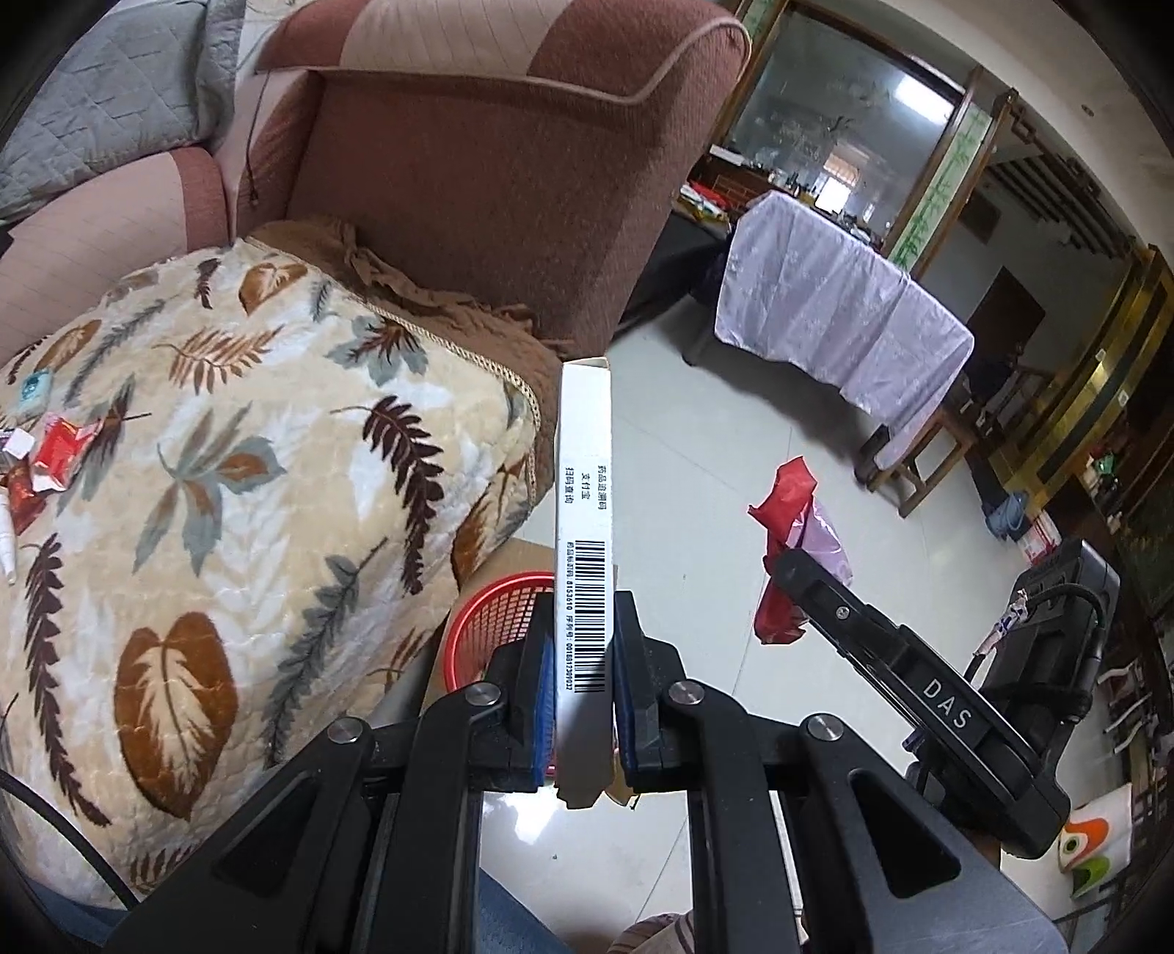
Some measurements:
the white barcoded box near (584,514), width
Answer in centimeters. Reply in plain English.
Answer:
The breadth of the white barcoded box near (584,514) is about 1.4 cm.
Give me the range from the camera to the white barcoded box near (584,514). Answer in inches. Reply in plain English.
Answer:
The camera sees the white barcoded box near (584,514) at a depth of 4.4 in.
